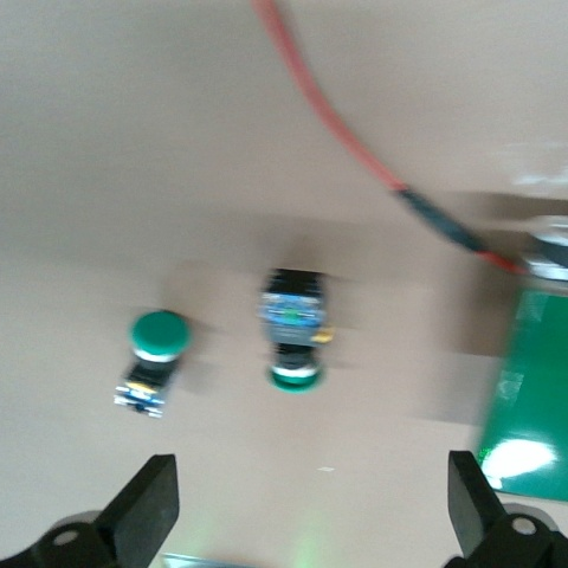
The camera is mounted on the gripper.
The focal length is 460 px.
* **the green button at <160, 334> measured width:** 4cm
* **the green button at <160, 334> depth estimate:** 31cm
